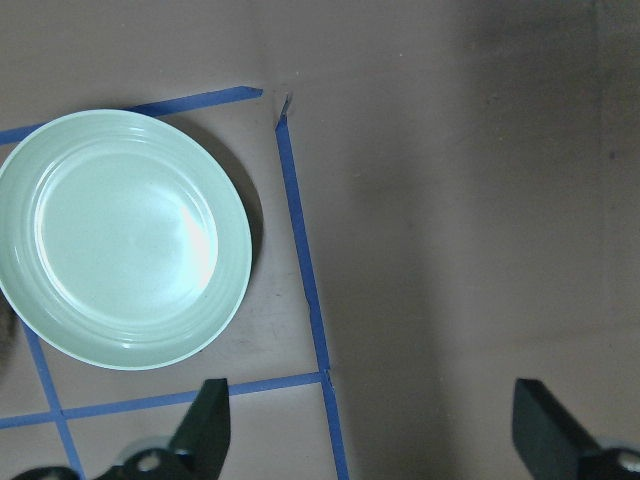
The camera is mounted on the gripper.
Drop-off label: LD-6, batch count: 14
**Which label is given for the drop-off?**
The drop-off label is LD-6.

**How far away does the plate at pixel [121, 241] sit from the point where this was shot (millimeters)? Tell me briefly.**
Along the camera's viewing axis, the plate at pixel [121, 241] is 364 millimeters out.

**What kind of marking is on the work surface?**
Strips of blue tape cross each other to form a rough grid on it.

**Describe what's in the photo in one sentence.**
A pale green round dish sits on a brownish-grey surface marked with blue tape lines, with black gripper fingers at the bottom edge.

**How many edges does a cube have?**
A cube has 12 edges.

